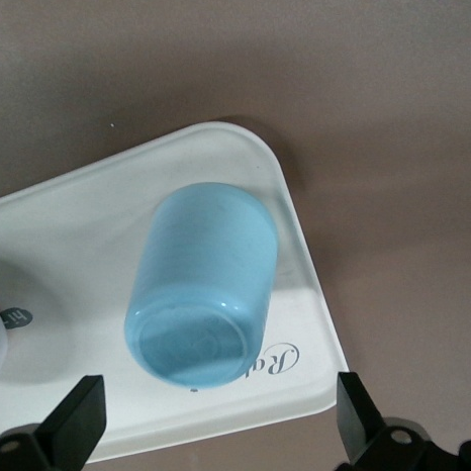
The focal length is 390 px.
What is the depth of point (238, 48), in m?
0.181
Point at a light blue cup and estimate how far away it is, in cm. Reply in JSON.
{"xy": [196, 316], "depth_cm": 14.2}
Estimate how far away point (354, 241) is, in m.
0.229
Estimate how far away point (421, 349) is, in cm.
26.7
